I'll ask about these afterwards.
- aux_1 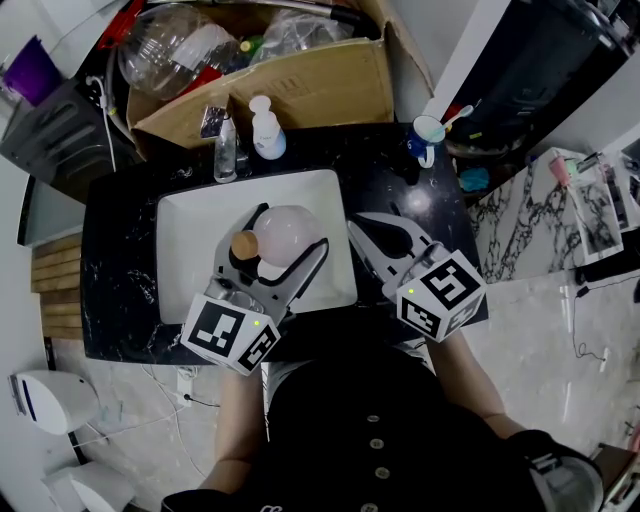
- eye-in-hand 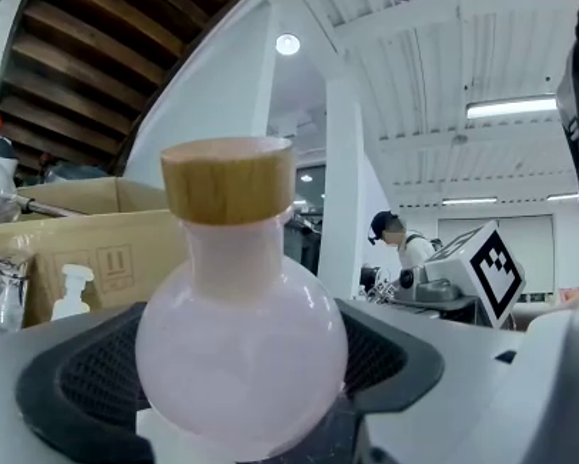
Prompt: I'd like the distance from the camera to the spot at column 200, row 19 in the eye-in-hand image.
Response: Approximately 39.3 inches

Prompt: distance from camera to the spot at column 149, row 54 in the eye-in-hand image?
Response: Approximately 42.5 inches

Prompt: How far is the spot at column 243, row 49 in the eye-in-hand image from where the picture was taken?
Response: Approximately 40.7 inches

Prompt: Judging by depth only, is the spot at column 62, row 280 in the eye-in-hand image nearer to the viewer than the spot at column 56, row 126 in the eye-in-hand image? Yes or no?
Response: Yes

